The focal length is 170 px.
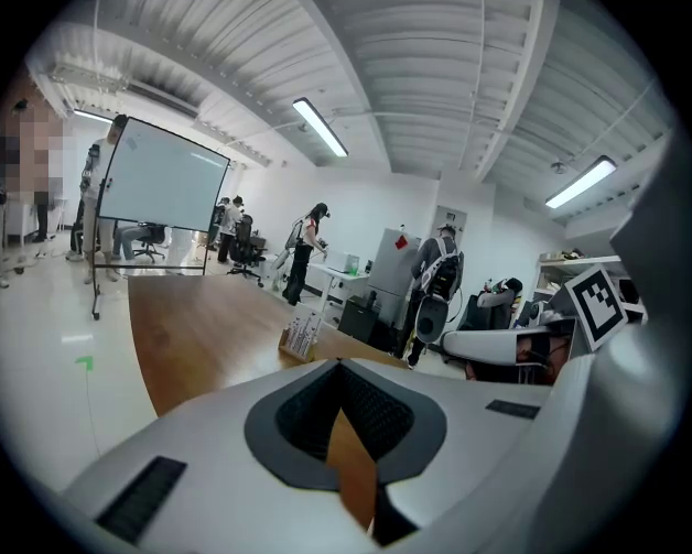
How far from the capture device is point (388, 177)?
2.879 meters

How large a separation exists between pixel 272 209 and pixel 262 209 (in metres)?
0.412

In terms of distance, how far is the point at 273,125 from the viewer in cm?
207.6

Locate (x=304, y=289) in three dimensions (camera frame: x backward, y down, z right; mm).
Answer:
(-3536, 265, -896)

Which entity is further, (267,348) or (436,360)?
(436,360)

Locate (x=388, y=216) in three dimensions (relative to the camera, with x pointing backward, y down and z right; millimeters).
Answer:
(-2905, -1112, 783)

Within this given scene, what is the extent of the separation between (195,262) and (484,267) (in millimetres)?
5221

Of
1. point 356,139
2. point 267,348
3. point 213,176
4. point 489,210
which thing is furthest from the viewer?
point 356,139

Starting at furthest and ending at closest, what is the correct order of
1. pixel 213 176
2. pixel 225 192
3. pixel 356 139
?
pixel 225 192 → pixel 356 139 → pixel 213 176

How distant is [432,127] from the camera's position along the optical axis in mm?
1608

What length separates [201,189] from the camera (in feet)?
4.285

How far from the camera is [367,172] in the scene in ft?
9.938

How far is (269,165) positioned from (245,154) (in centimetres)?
82.4

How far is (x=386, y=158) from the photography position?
2.382m

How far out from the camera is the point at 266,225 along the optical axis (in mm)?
4050

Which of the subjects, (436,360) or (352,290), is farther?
(352,290)

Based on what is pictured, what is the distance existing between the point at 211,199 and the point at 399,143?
283.0cm

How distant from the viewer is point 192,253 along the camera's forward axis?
3.027m

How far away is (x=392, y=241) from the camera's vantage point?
2226 mm

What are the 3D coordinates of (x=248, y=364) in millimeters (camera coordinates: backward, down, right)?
(-346, 216, -237)

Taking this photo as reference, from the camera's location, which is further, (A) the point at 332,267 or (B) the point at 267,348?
(A) the point at 332,267

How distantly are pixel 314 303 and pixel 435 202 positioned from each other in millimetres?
2695

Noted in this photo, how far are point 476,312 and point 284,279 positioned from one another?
3.718 m
